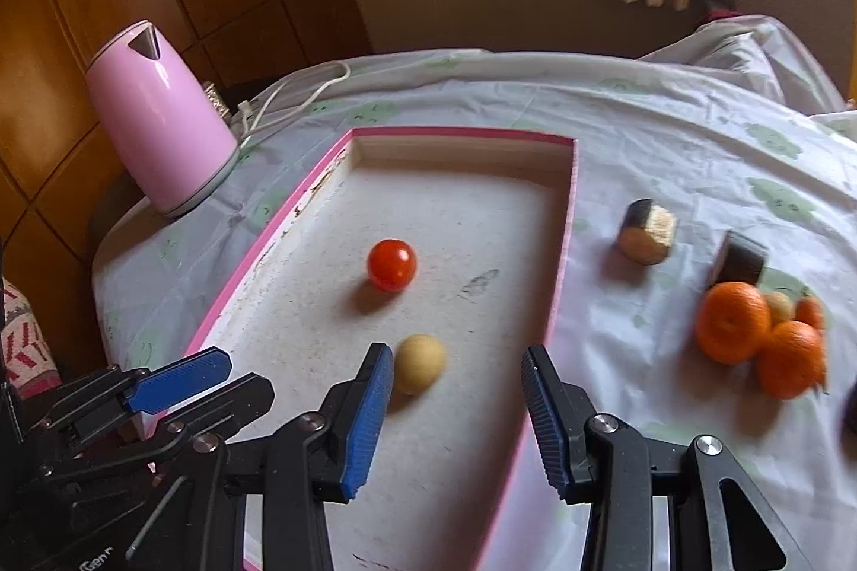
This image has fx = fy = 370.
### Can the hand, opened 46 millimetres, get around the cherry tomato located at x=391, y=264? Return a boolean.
True

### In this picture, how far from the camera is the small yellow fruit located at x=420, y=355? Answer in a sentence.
The small yellow fruit located at x=420, y=355 has a depth from the camera of 162 millimetres.

